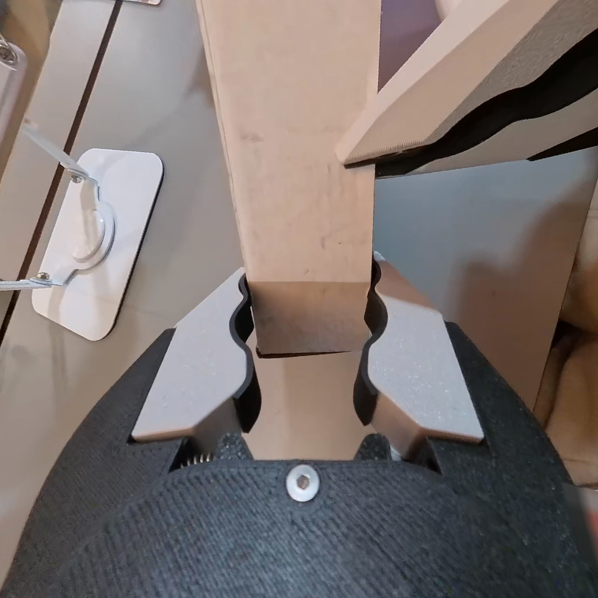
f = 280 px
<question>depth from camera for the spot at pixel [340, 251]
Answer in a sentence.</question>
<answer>The range from the camera to the spot at pixel [340, 251] is 4.1 inches.</answer>
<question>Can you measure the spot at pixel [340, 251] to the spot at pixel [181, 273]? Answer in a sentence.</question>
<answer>The actual distance between the spot at pixel [340, 251] and the spot at pixel [181, 273] is close to 9.1 inches.</answer>
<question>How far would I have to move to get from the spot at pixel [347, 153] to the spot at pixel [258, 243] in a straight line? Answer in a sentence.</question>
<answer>As the crow flies, the spot at pixel [347, 153] to the spot at pixel [258, 243] is 1.7 inches.</answer>
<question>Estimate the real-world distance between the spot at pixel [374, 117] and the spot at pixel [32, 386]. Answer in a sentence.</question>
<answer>The straight-line distance between the spot at pixel [374, 117] and the spot at pixel [32, 386] is 18.8 inches.</answer>
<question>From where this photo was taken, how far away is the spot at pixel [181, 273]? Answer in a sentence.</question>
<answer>The spot at pixel [181, 273] appears at a camera distance of 11.5 inches.</answer>
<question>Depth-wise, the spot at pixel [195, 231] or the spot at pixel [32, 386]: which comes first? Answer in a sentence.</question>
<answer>Of the spot at pixel [195, 231] and the spot at pixel [32, 386], the camera is closer to the spot at pixel [195, 231].</answer>
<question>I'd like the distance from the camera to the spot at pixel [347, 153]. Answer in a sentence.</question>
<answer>The range from the camera to the spot at pixel [347, 153] is 3.3 inches.</answer>
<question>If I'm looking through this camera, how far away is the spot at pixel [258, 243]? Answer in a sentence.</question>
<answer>The distance between the lens and the spot at pixel [258, 243] is 4.1 inches.</answer>
